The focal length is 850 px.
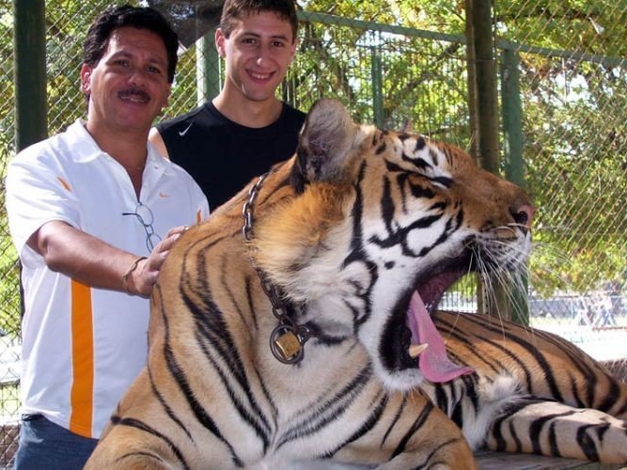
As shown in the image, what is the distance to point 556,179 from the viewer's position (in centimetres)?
529

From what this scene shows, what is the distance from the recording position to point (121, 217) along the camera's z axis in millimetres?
2550

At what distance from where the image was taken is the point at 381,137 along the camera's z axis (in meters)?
2.17

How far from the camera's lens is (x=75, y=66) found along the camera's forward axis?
4496 mm

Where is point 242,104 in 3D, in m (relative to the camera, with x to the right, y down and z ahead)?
(-0.27, -0.50, 3.30)

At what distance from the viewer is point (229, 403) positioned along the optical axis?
198 centimetres

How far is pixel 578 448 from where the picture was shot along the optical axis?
2543mm

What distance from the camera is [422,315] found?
214cm

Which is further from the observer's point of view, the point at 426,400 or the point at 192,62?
the point at 192,62

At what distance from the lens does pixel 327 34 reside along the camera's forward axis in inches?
169

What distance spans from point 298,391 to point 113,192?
3.02 ft

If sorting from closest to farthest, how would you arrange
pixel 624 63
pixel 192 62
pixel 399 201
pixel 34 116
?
pixel 399 201, pixel 34 116, pixel 192 62, pixel 624 63

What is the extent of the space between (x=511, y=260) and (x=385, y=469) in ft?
2.02

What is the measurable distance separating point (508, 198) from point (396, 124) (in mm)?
2282

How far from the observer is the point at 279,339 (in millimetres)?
1993

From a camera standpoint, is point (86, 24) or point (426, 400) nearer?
point (426, 400)

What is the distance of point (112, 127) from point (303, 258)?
103 cm

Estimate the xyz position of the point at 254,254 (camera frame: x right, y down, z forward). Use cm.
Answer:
(-14, 5, 205)

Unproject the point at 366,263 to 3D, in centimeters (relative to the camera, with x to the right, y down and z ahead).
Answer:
(13, 7, 203)

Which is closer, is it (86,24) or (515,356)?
(515,356)

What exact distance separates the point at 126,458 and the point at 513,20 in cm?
569

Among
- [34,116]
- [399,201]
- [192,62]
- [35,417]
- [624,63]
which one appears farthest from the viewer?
[624,63]

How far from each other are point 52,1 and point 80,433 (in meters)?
3.15
